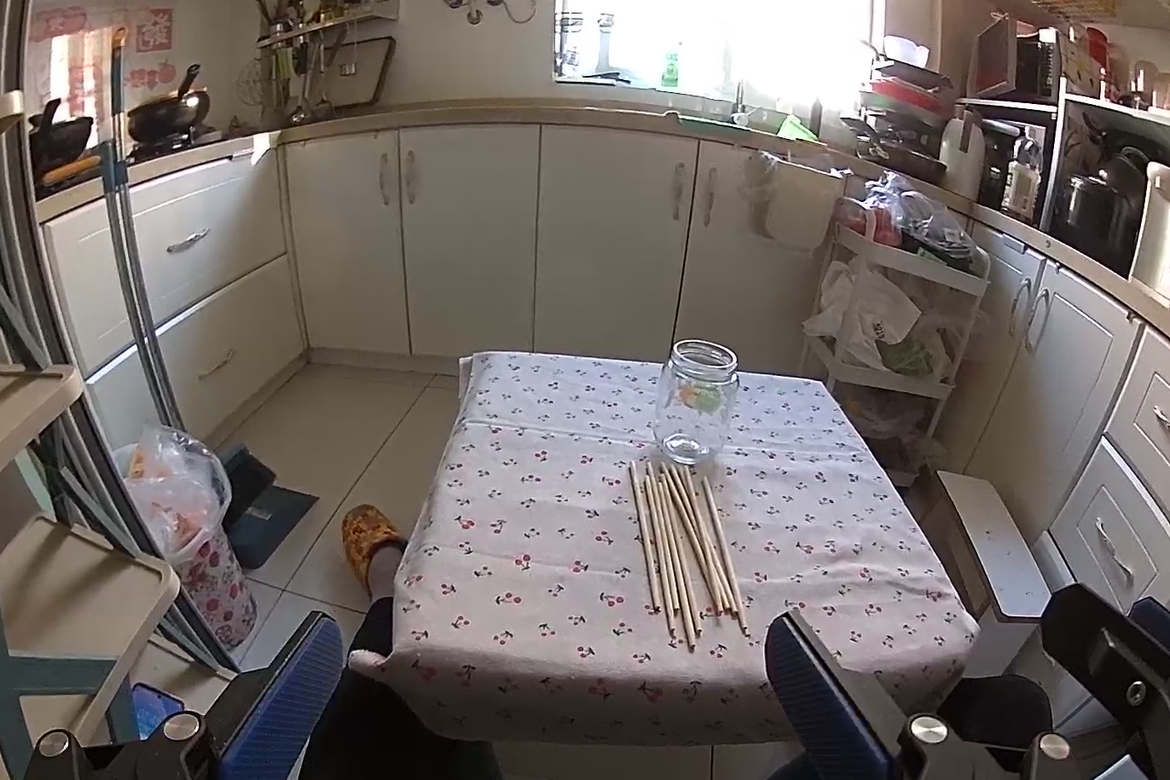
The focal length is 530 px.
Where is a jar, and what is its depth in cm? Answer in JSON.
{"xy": [698, 382], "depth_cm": 50.1}
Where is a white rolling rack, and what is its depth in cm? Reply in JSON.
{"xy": [869, 255], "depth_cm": 85.8}
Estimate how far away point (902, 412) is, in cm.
111.4
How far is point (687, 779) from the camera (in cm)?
66.5
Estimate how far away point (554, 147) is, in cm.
108.0
